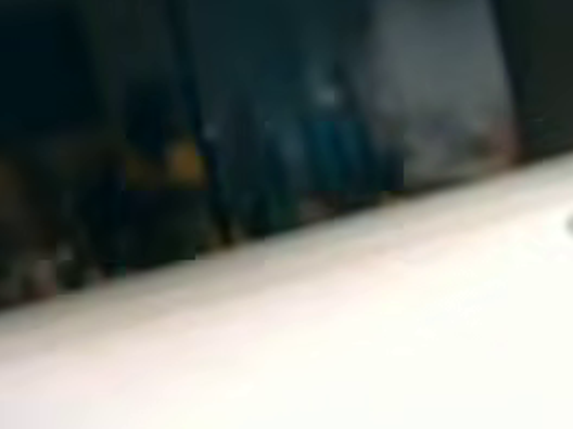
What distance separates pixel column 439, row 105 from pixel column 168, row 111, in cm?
26.0 centimeters

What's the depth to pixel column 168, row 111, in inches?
25.0 inches

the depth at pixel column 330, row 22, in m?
0.660 meters

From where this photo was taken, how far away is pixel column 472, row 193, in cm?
70.6 centimeters

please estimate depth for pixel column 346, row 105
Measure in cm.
67.1 centimeters

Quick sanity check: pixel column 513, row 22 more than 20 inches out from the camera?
yes

